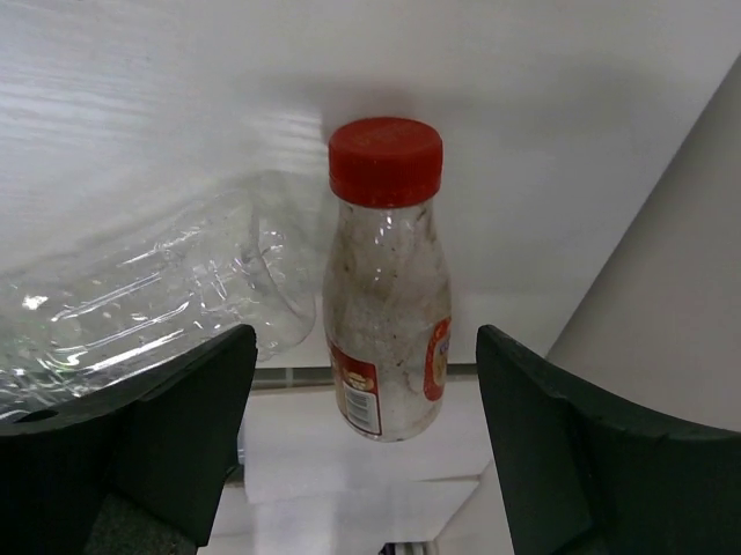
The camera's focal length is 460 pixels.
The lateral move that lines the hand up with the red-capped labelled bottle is 0.7 cm right.
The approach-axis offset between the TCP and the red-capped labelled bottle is 2.7 cm.
